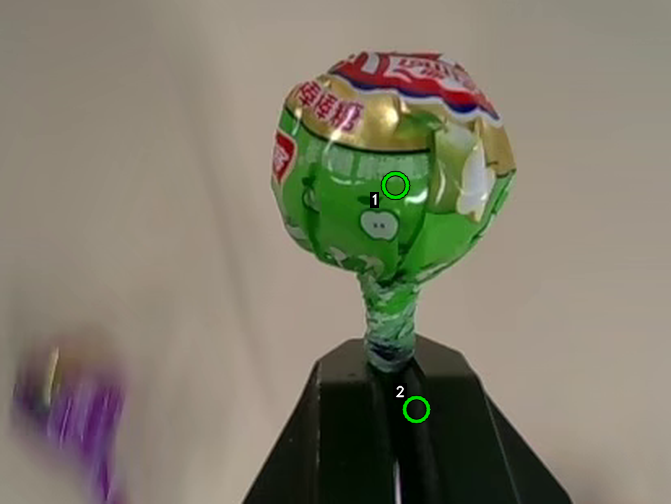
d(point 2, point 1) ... 0.026m.
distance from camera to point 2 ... 0.075m.
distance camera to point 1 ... 0.072m.
